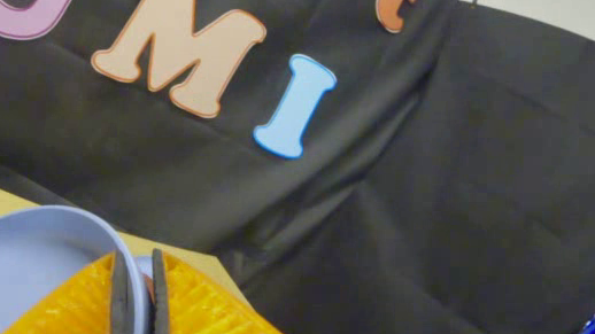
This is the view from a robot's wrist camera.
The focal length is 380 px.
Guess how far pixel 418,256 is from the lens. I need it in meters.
~1.164 meters
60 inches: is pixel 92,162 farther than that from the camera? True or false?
false
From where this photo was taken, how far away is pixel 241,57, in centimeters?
~91.0 centimeters
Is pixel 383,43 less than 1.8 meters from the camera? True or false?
true
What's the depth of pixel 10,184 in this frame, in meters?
~0.695 meters
